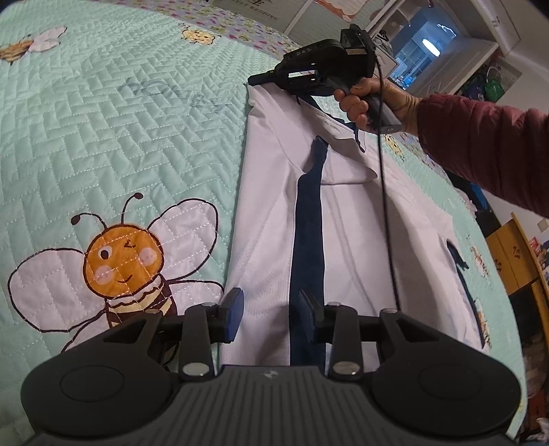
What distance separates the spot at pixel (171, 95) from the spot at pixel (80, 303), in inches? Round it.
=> 9
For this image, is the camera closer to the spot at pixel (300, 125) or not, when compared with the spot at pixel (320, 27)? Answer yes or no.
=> Yes.
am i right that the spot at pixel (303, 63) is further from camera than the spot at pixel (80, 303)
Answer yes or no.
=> Yes.
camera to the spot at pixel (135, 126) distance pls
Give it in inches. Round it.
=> 7
